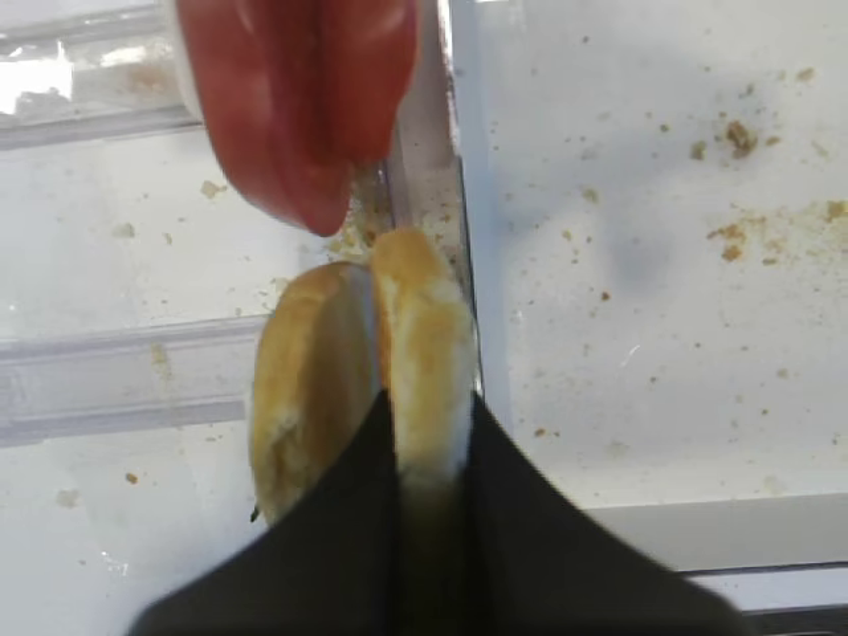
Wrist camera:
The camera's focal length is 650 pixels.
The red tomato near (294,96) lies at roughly 14 cm from the camera.
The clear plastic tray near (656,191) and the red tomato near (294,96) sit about 12 cm from each other.
